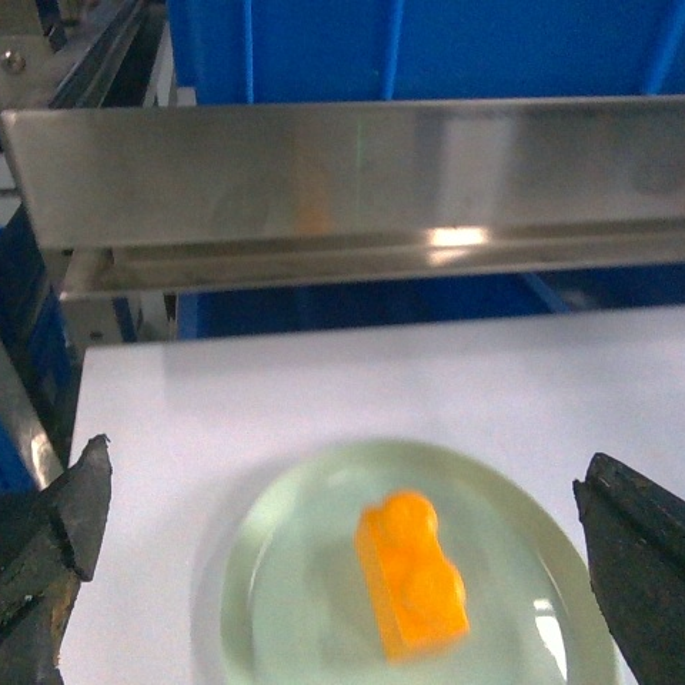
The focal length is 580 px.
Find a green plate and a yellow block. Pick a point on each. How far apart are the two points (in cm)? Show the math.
Green plate: pixel (291, 572), depth ≈ 29.0 cm
Yellow block: pixel (413, 575), depth ≈ 24.3 cm
Difference in the image plane ≈ 5.4 cm
Depth difference = 29.0 − 24.3 = 4.7 cm
Straight-line distance = √(difference in the image plane² + depth difference²) = √(5.4² + 4.7²) = 7.2 cm
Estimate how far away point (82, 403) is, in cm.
37.0
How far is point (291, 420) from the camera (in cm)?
36.2
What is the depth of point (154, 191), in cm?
28.7
